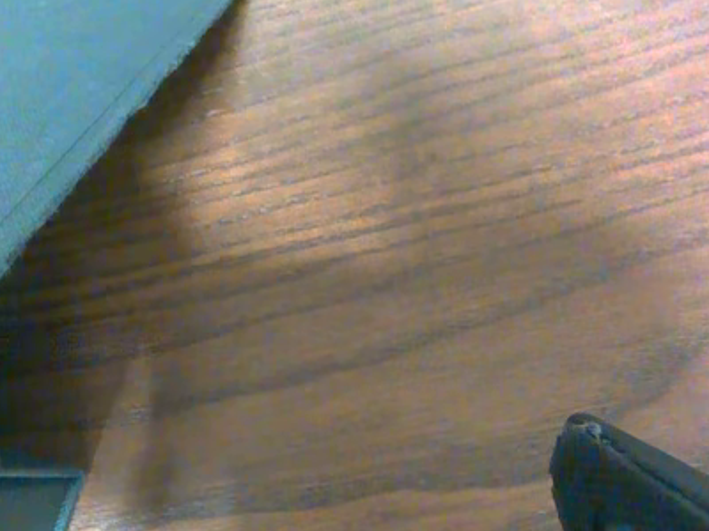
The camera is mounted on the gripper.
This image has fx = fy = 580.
> Depth ordering question: pixel 300,498 in front of pixel 149,213 relative to the camera?
yes
> Could you estimate how far pixel 412,229 is from the camera (mm)? Roughly is fine.
166 mm
> Next, the distance between pixel 264,255 and pixel 399,195. Use mm. Roughly is fine.
43 mm
> What's the camera's distance to pixel 264,255 (mm)? Roughly is fine.
161 mm
